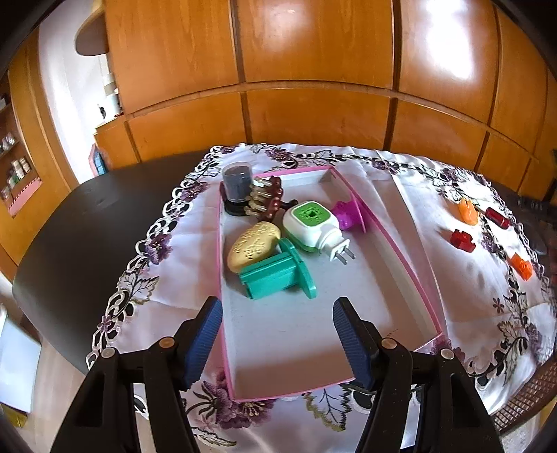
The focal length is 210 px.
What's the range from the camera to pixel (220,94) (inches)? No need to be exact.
approx. 17in
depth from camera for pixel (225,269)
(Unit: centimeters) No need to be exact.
approx. 24cm
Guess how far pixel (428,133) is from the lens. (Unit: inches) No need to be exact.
approx. 17in
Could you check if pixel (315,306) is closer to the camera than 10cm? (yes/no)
no
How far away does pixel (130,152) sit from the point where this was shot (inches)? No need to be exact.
approx. 22in
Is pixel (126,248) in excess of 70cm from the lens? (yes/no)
no
